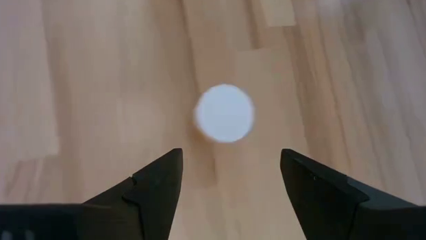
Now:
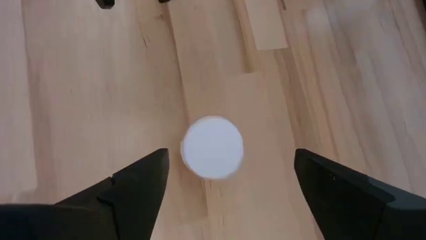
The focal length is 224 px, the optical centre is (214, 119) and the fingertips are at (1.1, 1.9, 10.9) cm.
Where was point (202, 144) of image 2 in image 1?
[215, 108]
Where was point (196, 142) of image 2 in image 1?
[210, 107]
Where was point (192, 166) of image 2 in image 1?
[205, 130]
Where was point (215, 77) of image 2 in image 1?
[225, 51]
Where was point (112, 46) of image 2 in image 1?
[125, 19]
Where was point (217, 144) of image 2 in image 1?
[229, 109]
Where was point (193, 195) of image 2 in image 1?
[203, 163]
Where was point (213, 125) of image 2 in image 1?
[225, 91]
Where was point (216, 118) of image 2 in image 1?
[227, 86]
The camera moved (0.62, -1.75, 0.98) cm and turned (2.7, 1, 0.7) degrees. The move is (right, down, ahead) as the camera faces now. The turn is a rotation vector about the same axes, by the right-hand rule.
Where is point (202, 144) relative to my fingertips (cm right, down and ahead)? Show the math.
In image 1: (215, 108)
Lens distortion: small
With the camera's turn undone = (215, 108) rotated by (-2.7, -1, -0.7) degrees = (211, 119)
Disparity in y = 119 - 144 = -25 px
Pixels from centre = 119 - 119 = 0 px
Depth = (focal length × move down - pixels from centre × move ahead) / disparity = (224 × (-1.75) - 0 × 0.98) / (-25) = (-392 - 0) / (-25) = -392 / (-25) = 15.7 cm
Right of the camera = (x - centre x) × depth / focal length = (202 - 214) × 15.7 / 224 = -0.8 cm
Down from the camera = (y - centre y) × depth / focal length = (144 - 119) × 15.7 / 224 = 1.8 cm
From the fingertips = (right, down, depth) - fingertips = (-0.8, 1.8, 15.7) - (1.1, 1.9, 10.9) = (-1.9, -0.1, 4.8) cm
If I closed now, would that point be between the fingertips? no
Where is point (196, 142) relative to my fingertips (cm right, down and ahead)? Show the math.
In image 1: (210, 107)
Lens distortion: small
With the camera's turn undone = (210, 107) rotated by (-2.7, -1, -0.7) degrees = (206, 118)
Disparity in y = 118 - 142 = -24 px
Pixels from centre = 118 - 119 = -1 px
Depth = (focal length × move down - pixels from centre × move ahead) / disparity = (224 × (-1.75) - (-1) × 0.98) / (-24) = (-392 - (-0.98)) / (-24) = -391.02 / (-24) = 16.3 cm
Right of the camera = (x - centre x) × depth / focal length = (196 - 214) × 16.3 / 224 = -1.3 cm
Down from the camera = (y - centre y) × depth / focal length = (142 - 119) × 16.3 / 224 = 1.7 cm
From the fingertips = (right, down, depth) - fingertips = (-1.3, 1.7, 16.3) - (1.1, 1.9, 10.9) = (-2.4, -0.2, 5.4) cm
If I closed now, would that point be between the fingertips? no
